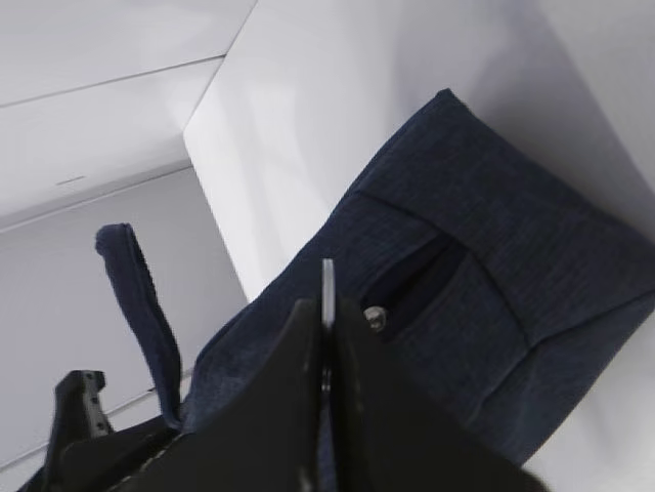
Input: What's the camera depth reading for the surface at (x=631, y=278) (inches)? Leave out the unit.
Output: 8.3
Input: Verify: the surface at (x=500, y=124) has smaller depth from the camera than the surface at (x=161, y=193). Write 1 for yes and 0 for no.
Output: 1
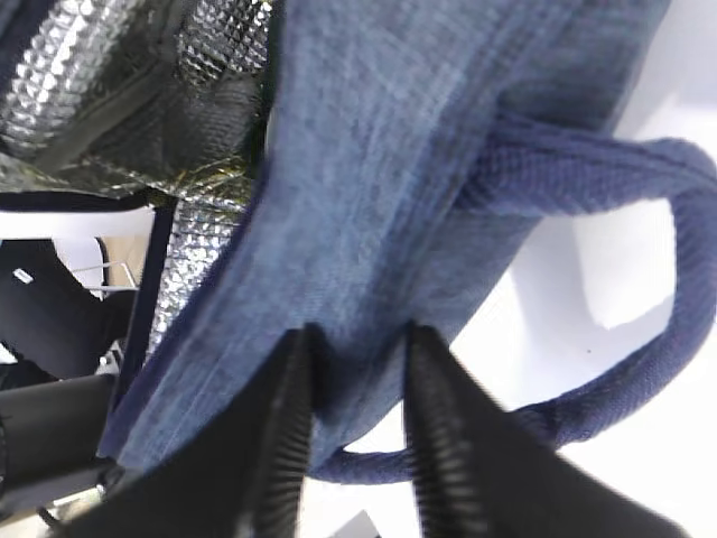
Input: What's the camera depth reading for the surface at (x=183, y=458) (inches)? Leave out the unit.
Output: 2.8
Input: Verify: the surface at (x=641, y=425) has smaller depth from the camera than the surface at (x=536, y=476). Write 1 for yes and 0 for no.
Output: 0
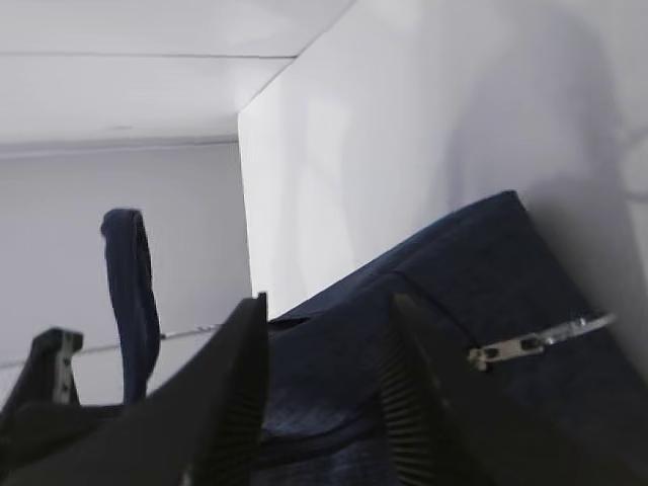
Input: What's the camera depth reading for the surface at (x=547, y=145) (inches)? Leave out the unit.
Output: 9.5
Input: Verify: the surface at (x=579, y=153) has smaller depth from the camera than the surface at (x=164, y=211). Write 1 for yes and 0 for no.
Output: 1
